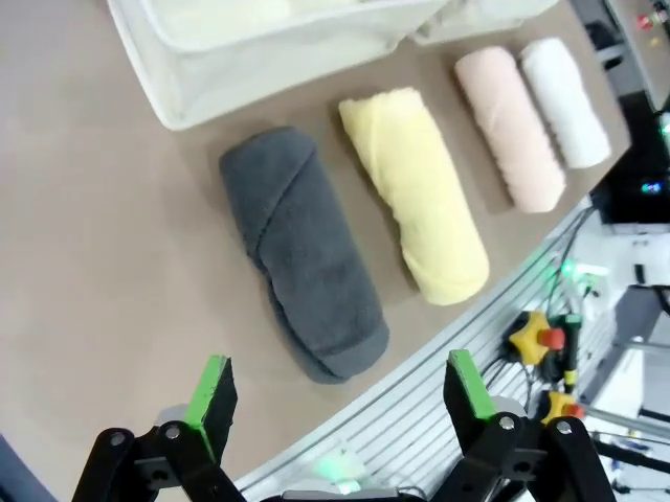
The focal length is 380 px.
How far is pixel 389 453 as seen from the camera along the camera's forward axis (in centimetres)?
57.7

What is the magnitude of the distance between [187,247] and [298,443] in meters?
0.354

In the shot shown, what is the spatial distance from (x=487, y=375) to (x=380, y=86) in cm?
54.2

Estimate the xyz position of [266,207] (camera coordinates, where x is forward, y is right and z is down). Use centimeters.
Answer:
(27.4, -4.9, -3.6)

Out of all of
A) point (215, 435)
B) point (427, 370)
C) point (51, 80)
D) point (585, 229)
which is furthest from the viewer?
point (585, 229)

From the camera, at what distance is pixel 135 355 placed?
294mm

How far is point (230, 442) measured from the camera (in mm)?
326

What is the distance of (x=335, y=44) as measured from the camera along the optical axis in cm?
30.2

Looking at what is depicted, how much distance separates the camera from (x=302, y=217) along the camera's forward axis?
0.284 metres

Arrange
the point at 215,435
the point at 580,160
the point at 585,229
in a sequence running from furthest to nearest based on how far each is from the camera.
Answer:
the point at 585,229
the point at 580,160
the point at 215,435

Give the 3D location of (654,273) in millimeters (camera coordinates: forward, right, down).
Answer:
(571, 649, 33)

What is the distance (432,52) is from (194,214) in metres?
0.347

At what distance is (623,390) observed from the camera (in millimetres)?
845

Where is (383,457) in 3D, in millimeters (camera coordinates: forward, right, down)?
(572, 83, 335)

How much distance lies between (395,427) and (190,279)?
17.11 inches

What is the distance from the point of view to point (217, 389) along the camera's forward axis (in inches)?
4.64

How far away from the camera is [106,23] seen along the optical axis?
27.2 centimetres

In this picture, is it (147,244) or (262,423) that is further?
(262,423)

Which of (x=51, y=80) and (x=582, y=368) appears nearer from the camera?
(x=51, y=80)

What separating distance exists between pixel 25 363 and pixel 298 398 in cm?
26.7

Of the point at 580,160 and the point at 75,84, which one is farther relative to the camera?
the point at 580,160

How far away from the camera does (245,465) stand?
33.2 cm

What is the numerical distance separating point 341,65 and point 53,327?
0.377m
